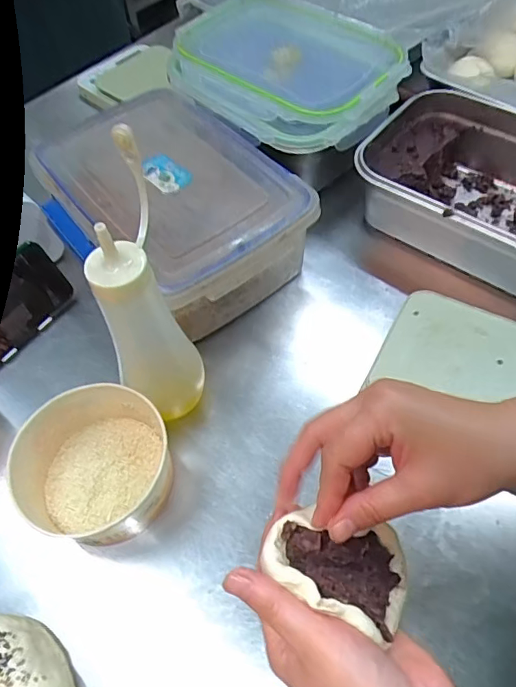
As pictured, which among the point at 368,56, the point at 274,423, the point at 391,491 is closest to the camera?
the point at 391,491

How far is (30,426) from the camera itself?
0.451 meters

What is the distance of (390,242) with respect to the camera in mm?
641

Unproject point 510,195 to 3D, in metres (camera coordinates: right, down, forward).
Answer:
(0.318, -0.187, 0.648)

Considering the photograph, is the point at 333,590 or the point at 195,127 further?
the point at 195,127

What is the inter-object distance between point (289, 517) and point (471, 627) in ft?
0.708

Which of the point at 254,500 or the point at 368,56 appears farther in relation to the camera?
the point at 368,56

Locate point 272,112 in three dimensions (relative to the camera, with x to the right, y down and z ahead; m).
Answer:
(0.018, -0.278, 0.621)

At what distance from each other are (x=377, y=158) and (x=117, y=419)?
423mm

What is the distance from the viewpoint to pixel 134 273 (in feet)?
1.213

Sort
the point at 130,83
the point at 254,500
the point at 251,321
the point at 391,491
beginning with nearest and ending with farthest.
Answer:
the point at 391,491, the point at 254,500, the point at 251,321, the point at 130,83

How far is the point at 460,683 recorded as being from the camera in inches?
14.98

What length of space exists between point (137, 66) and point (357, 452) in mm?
842

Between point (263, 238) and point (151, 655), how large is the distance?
1.239ft

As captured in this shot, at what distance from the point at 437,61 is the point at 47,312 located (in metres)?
0.669

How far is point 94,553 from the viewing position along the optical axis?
0.449 meters

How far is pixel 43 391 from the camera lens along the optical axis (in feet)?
1.824

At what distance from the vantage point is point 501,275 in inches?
21.75

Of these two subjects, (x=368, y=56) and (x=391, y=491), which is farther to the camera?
(x=368, y=56)

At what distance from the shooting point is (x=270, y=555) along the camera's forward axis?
0.291m

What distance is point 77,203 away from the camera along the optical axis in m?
0.558

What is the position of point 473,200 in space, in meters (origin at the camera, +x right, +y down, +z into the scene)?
(0.273, -0.181, 0.652)

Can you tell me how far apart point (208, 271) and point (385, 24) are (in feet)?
2.461
